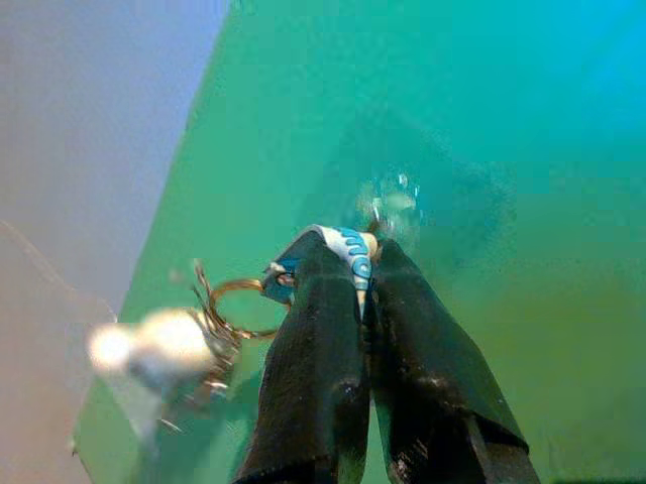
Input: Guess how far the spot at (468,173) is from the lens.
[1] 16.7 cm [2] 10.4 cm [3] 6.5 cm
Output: [2]
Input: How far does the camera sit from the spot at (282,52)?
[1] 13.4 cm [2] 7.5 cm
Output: [1]
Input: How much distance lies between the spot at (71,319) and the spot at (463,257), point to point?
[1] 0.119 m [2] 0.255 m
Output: [2]
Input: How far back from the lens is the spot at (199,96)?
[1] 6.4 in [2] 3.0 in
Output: [1]
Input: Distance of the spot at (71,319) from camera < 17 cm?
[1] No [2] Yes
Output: [1]
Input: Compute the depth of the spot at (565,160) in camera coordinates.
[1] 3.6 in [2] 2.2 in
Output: [1]
